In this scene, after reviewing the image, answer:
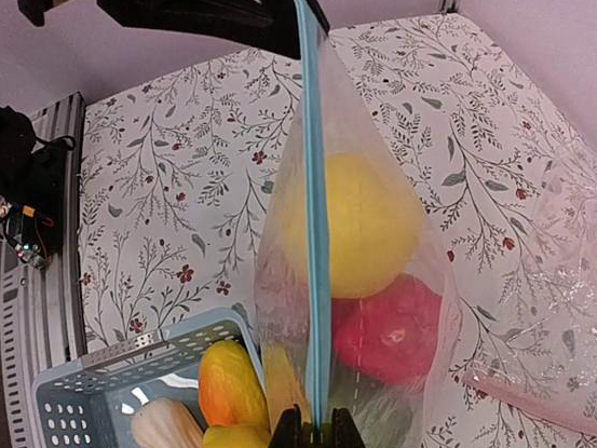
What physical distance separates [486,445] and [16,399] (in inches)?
19.95

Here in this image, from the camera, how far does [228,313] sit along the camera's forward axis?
264 mm

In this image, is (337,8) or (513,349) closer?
(513,349)

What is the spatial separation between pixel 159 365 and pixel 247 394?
0.096m

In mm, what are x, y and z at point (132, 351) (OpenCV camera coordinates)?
(-129, 97, 253)

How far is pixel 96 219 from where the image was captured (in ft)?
1.362

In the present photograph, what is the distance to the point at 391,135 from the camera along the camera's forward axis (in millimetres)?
441

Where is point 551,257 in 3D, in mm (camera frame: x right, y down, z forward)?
(285, 36, 348)

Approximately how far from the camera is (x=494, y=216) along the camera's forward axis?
378mm

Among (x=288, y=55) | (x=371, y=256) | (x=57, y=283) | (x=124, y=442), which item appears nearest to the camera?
(x=288, y=55)

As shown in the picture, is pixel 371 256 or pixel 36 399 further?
pixel 36 399

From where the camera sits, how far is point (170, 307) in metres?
0.357

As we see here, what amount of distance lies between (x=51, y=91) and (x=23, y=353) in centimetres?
44.7

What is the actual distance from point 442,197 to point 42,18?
394 mm

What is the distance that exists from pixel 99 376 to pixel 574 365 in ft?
1.522

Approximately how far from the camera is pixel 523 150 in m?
0.420

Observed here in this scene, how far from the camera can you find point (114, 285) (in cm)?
37.2

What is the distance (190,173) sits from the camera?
435mm

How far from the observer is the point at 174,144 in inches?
18.15

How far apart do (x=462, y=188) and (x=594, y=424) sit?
30.8 cm

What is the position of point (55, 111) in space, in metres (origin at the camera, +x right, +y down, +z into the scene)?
(-0.430, -0.200, 0.534)

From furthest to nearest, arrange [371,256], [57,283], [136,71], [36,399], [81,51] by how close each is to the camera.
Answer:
[136,71]
[81,51]
[57,283]
[36,399]
[371,256]

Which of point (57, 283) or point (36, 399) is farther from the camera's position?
point (57, 283)
